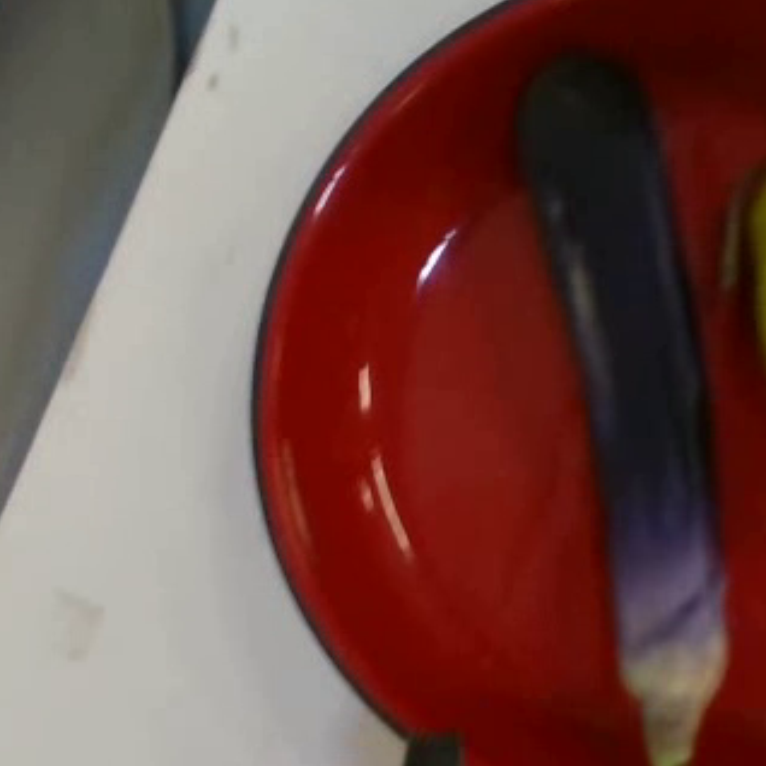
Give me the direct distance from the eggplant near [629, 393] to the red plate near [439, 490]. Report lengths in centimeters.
7.3
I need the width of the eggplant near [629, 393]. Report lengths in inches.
1.2
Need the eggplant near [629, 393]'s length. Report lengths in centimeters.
18.5
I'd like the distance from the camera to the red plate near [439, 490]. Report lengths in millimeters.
430
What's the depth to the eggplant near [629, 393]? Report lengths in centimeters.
38.5
